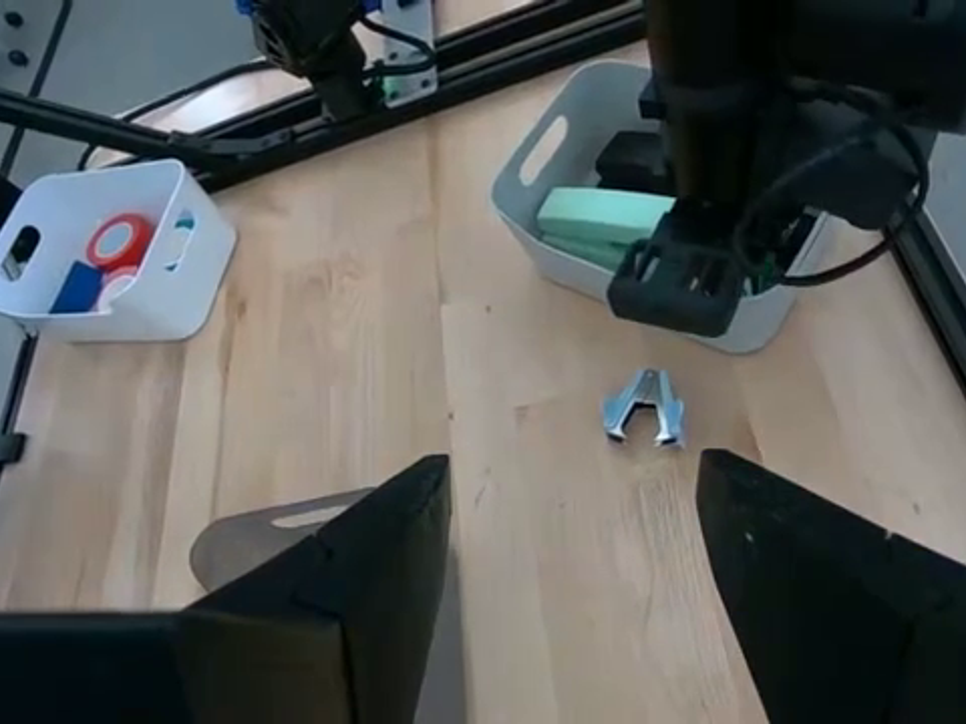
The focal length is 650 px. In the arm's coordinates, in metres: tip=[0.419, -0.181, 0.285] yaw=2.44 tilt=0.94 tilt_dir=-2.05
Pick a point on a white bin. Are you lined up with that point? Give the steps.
White bin: pixel (532, 145)
Where the gripper would land if lowered straight down: (686, 667)
Error right in the image ≈ -0.053 m
Error up in the image ≈ 0.310 m
Image right, in the arm's axes = (cos(yaw), sin(yaw)) = (cos(2.44), sin(2.44)) = (-0.764, 0.645)
Image up, in the arm's axes = (-sin(yaw), cos(yaw)) = (-0.645, -0.764)
Move = error right × image right + error up × image up = -0.053 × (-0.764, 0.645) + 0.310 × (-0.645, -0.764) = (-0.159, -0.271) m
Goal = tip + move = (0.419, -0.181) + (-0.159, -0.271) = (0.260, -0.452) m
Distance to move = √((-0.159)² + (-0.271)²) = 0.314 m
Lined up (within 0.02 m)? 0.314 ≥ 0.02, so no
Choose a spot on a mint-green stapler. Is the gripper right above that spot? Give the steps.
Mint-green stapler: pixel (594, 212)
Where the gripper would land if lowered straight down: (686, 667)
Error right in the image ≈ -0.019 m
Error up in the image ≈ 0.269 m
Image right, in the arm's axes = (cos(yaw), sin(yaw)) = (cos(2.44), sin(2.44)) = (-0.764, 0.645)
Image up, in the arm's axes = (-sin(yaw), cos(yaw)) = (-0.645, -0.764)
Move = error right × image right + error up × image up = -0.019 × (-0.764, 0.645) + 0.269 × (-0.645, -0.764) = (-0.159, -0.218) m
Goal = tip + move = (0.419, -0.181) + (-0.159, -0.218) = (0.260, -0.399) m
Distance to move = √((-0.159)² + (-0.218)²) = 0.270 m
Lined up (within 0.02 m)? 0.270 ≥ 0.02, so no
